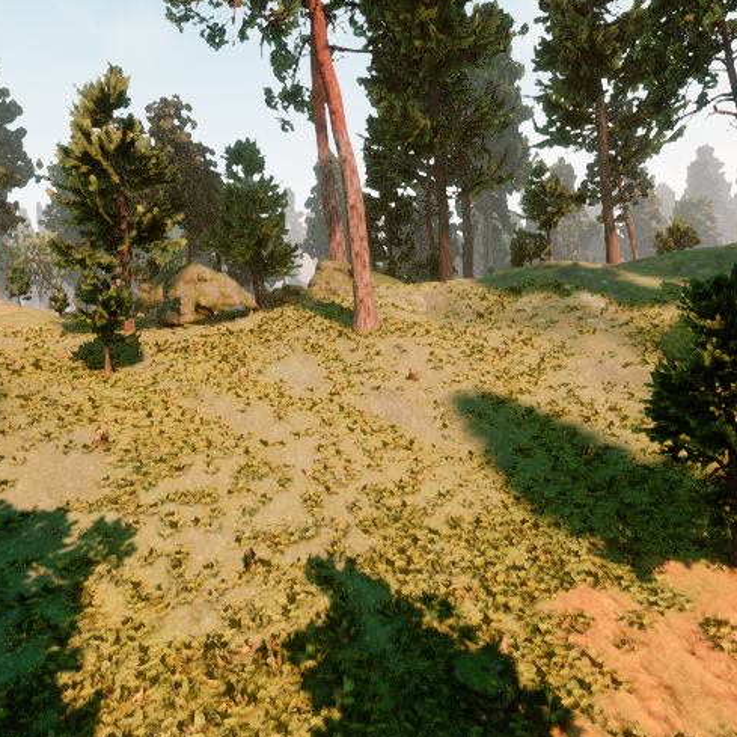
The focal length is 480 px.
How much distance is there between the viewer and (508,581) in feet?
51.7

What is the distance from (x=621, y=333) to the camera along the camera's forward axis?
96.9 ft

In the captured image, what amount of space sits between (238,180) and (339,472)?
140 ft

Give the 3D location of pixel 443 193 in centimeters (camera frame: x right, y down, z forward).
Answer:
(784, -1860, 5050)

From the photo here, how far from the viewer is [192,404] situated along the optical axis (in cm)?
2135

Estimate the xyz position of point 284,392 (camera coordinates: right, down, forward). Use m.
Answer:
(-4.16, 1.10, 23.36)

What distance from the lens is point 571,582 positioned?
1580 cm

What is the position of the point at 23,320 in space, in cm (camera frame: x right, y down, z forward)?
(-2540, -359, 3329)

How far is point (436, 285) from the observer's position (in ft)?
124

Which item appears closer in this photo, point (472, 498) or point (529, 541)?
point (529, 541)

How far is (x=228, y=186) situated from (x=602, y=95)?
122 ft

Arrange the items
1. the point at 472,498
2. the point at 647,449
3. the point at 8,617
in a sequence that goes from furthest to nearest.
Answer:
the point at 647,449, the point at 472,498, the point at 8,617

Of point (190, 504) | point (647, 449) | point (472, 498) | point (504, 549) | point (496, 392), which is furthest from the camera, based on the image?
point (496, 392)

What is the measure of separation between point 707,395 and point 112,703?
16.9 metres

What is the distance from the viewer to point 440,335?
31.0 meters

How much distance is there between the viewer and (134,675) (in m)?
11.5

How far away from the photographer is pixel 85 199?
27.3m

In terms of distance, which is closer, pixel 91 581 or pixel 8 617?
pixel 8 617

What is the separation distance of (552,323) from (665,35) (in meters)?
17.7

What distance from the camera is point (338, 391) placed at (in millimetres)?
24143

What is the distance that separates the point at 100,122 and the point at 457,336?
86.5 feet

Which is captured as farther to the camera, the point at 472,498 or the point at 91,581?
the point at 472,498

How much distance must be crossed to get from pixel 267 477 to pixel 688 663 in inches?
503
